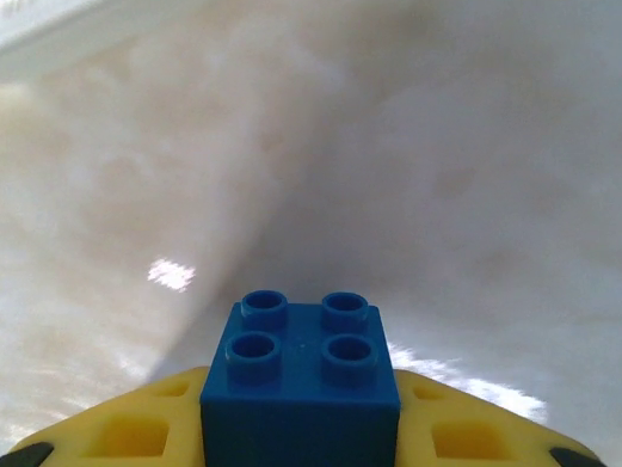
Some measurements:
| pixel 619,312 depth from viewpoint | 12.0 centimetres |
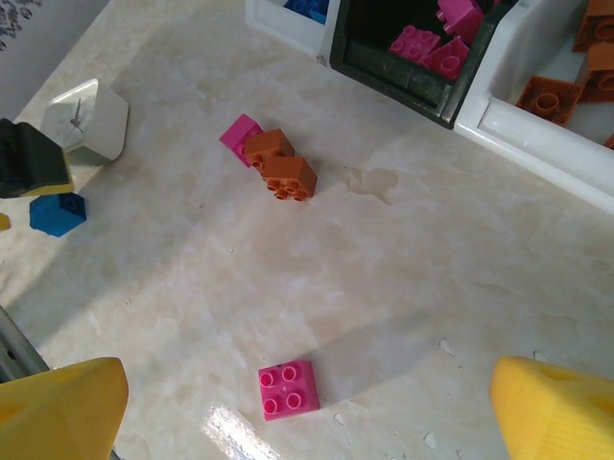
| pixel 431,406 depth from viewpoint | 22.3 centimetres |
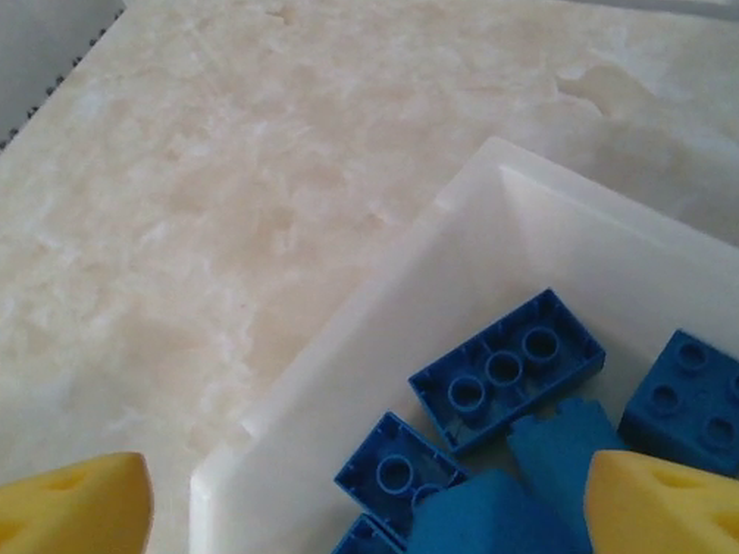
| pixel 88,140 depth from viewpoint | 38.0 centimetres |
